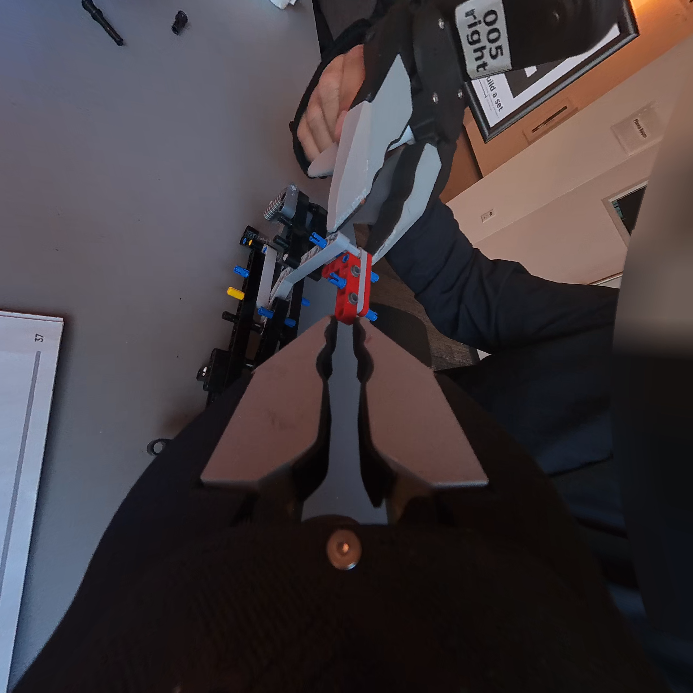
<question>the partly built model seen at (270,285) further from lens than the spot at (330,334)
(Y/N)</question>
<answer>Y.</answer>
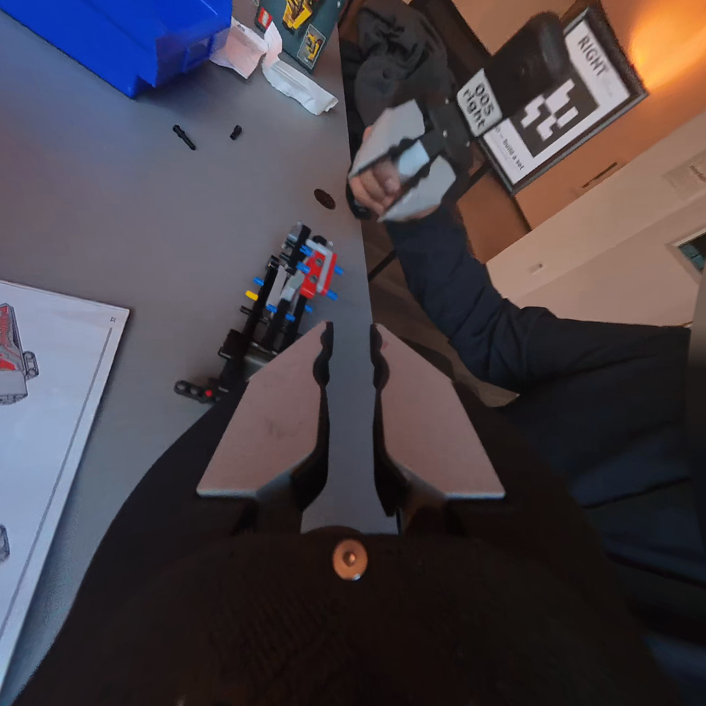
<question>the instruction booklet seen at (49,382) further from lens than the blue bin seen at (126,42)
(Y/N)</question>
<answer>N.</answer>
